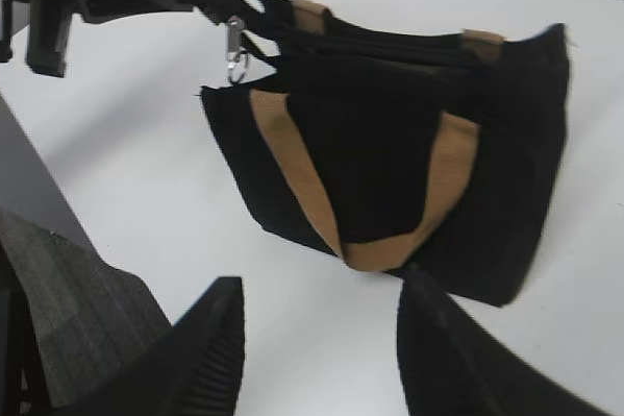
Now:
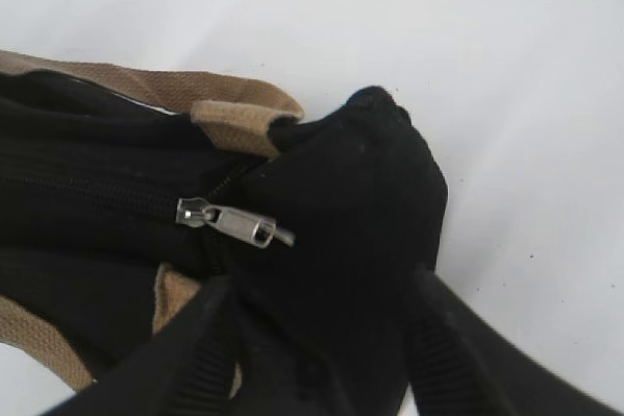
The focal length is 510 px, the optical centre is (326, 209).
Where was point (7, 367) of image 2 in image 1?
[228, 242]
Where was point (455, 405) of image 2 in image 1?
on the gripper
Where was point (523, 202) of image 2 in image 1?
[612, 164]
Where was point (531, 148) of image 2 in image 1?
[621, 131]
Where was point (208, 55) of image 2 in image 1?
hidden
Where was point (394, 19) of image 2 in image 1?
hidden
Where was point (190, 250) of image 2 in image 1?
[453, 98]
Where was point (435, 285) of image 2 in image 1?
on the gripper
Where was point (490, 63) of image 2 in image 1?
[594, 77]
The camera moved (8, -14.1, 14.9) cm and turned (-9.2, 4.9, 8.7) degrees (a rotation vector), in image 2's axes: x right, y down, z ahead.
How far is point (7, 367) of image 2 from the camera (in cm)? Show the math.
Match in image 1: (228, 242)
Lens distortion: small
With the camera's turn undone = (228, 242) rotated by (9.2, -4.9, -8.7) degrees = (182, 178)
Shift in y = 178 - 367 = -189 px
Pixels from centre = 178 - 209 = -31 px
Depth = (focal length × move down - pixels from centre × move ahead) / shift = (510 × (-14.1) - (-31) × 14.9) / (-189) = (-7191 - (-461.9)) / (-189) = -6729.1 / (-189) = 35.6 cm
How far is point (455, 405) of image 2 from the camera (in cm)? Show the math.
Match in image 1: it moves with the camera, so can't triangulate
Depth by eye ≈ 8.8 cm
